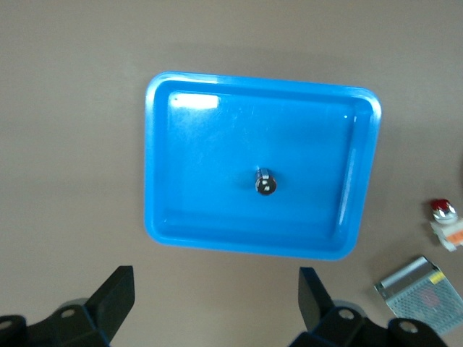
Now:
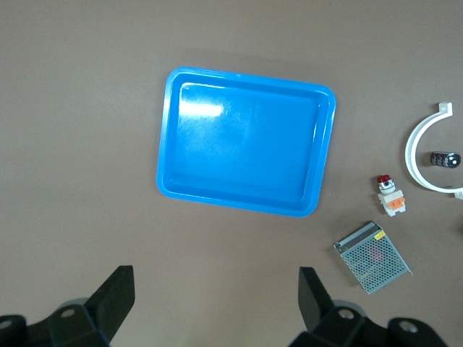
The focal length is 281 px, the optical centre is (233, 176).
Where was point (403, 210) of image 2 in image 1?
out of view
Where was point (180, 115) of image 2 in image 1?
[169, 133]
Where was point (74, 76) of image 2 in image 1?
[19, 89]
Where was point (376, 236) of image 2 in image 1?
[433, 280]
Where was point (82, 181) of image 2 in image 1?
[48, 226]
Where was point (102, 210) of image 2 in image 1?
[78, 259]
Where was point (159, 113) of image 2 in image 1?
[141, 134]
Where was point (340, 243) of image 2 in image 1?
[382, 284]
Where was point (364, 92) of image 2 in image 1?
[415, 91]
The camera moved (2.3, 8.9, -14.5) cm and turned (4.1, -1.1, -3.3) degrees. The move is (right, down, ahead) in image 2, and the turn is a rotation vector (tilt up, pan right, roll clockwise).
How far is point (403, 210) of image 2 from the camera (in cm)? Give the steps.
Match in image 1: out of view, so can't triangulate
Depth by eye: about 57.0 cm
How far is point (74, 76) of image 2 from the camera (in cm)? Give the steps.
Match in image 1: (19, 89)
Lens distortion: small
Without the rotation = (19, 89) rotated by (-4.1, 1.1, 3.3) degrees = (36, 100)
Parallax in x = 36 - 74 = -38 px
Pixels from centre = 36 - 233 = -197 px
Depth = (focal length * move right - pixels from centre * move ahead) / parallax = (281 * 2.3 - (-197) * (-14.5)) / (-38) = (646.3 - 2856.5) / (-38) = -2210.2 / (-38) = 58.2 cm
